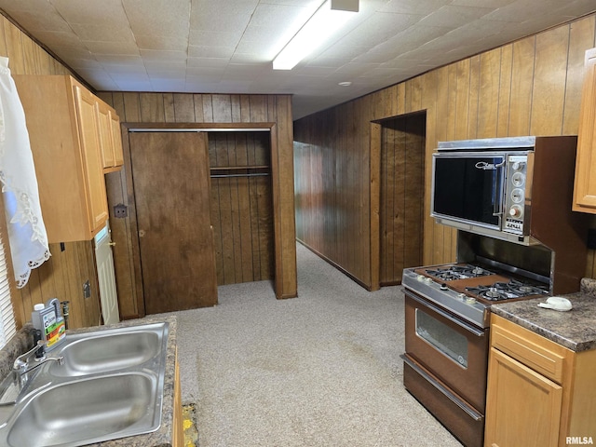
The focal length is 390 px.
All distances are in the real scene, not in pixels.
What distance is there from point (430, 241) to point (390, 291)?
1480 mm

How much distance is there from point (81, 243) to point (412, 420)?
8.38ft

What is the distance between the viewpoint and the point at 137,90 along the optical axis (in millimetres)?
3896

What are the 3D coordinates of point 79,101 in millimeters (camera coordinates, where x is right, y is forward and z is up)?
(-890, 1577, 495)

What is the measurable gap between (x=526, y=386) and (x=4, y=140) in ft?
7.73

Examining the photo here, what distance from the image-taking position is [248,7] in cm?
183

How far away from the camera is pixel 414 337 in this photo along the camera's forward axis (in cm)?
259

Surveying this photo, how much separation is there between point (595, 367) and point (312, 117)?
18.0 feet

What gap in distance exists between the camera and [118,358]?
186cm

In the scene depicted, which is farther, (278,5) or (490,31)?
(490,31)

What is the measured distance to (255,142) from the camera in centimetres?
518

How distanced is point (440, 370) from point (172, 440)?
5.64 ft

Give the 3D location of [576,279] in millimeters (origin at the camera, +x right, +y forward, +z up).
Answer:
(1518, 2105, -307)

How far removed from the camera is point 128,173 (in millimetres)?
4070

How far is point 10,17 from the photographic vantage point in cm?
184

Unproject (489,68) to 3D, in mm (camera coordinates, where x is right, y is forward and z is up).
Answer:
(1337, 2703, 1083)

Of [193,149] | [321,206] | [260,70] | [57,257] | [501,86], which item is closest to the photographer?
[57,257]

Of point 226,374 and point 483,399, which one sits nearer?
point 483,399

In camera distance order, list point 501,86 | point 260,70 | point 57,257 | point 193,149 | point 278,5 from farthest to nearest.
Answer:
point 193,149
point 260,70
point 501,86
point 57,257
point 278,5

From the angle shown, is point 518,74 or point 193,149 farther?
point 193,149

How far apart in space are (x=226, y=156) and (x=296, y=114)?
1.70 metres

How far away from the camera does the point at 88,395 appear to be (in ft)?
4.88

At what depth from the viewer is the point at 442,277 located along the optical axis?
246cm
